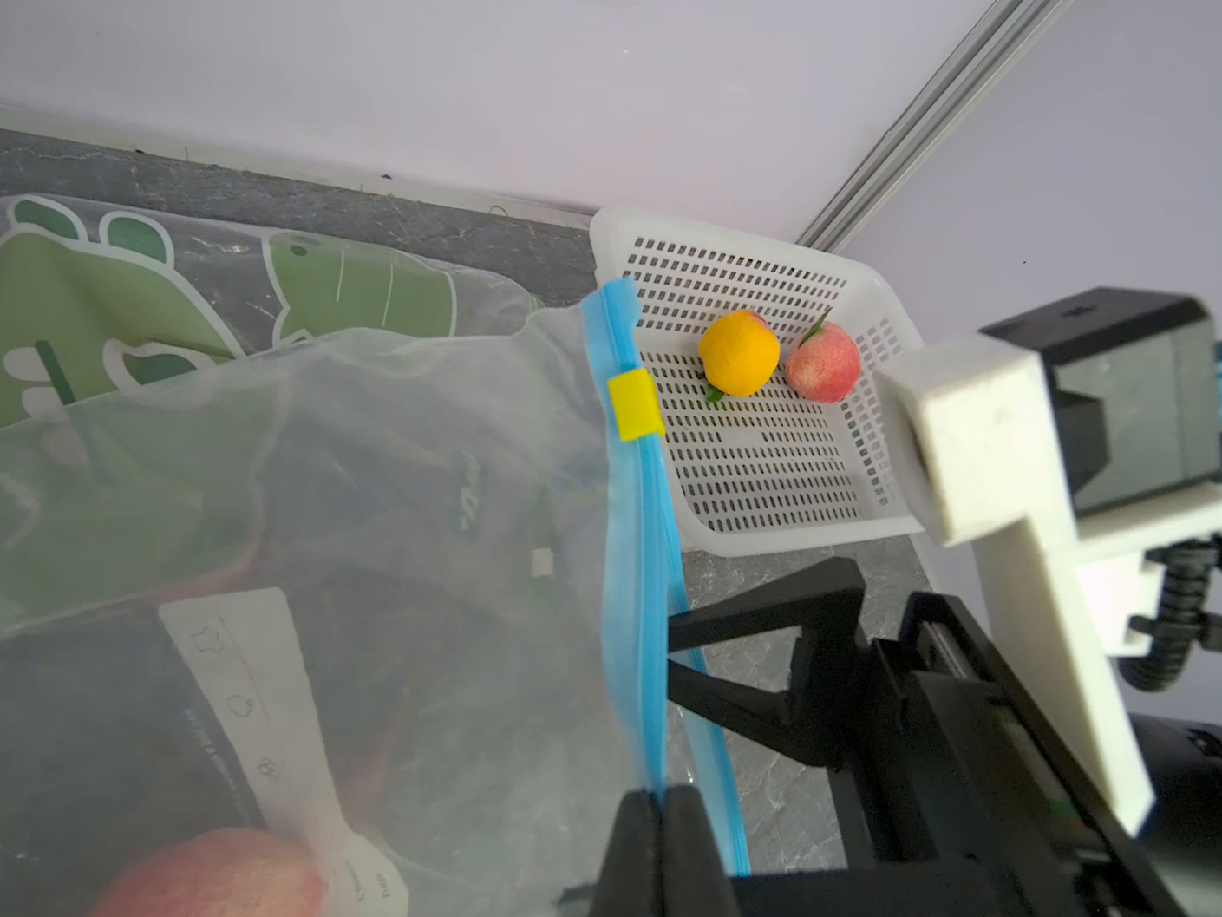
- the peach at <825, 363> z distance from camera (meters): 0.565
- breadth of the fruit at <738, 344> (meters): 0.068
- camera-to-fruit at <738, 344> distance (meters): 0.511
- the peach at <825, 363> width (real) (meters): 0.064
